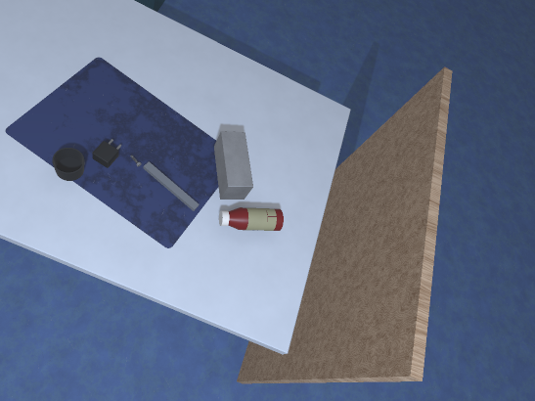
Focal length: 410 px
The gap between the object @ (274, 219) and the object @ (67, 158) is 268 mm.
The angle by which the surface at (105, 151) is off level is 0°.
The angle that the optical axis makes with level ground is 58°.
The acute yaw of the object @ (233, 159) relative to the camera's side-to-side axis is 81°.
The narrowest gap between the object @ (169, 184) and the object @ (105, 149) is 53 mm.
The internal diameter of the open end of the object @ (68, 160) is 50 mm.
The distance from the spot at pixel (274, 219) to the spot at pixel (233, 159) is 144 mm.
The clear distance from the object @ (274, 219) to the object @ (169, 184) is 43 mm.
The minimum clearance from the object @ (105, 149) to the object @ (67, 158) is 19 mm.
